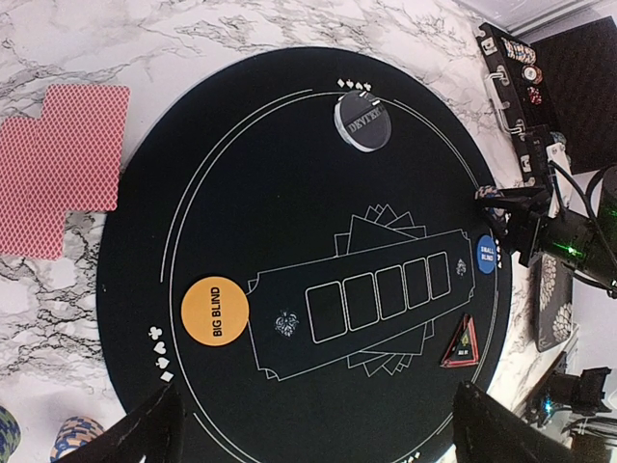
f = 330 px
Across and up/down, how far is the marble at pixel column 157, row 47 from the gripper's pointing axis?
Left 127 mm, then up 138 mm
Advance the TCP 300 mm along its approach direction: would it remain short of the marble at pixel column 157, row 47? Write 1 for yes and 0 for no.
0
